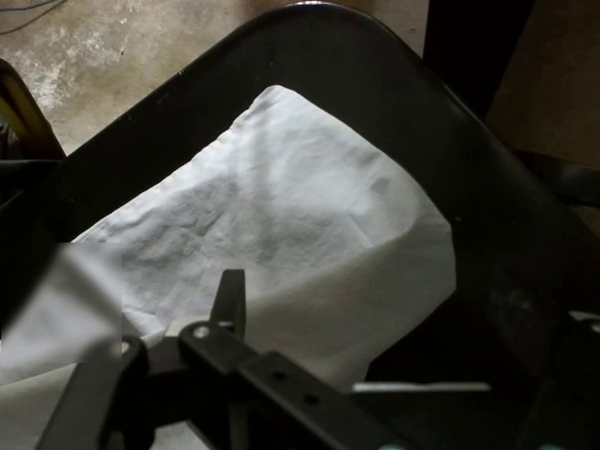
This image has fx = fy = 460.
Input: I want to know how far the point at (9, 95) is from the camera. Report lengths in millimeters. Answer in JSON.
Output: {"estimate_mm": 678}
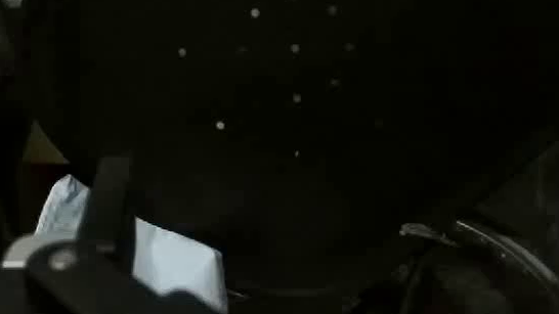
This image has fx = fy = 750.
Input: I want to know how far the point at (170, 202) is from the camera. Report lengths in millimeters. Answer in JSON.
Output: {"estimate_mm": 658}
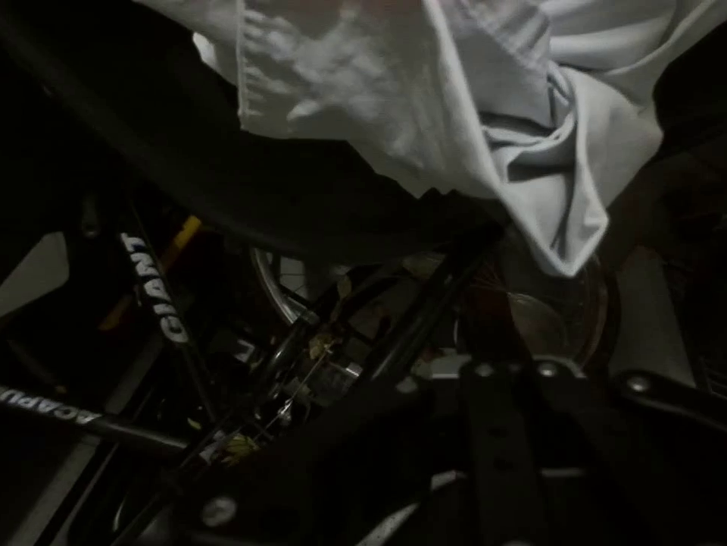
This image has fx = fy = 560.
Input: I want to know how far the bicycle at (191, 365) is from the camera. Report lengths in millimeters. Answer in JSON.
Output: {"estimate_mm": 699}
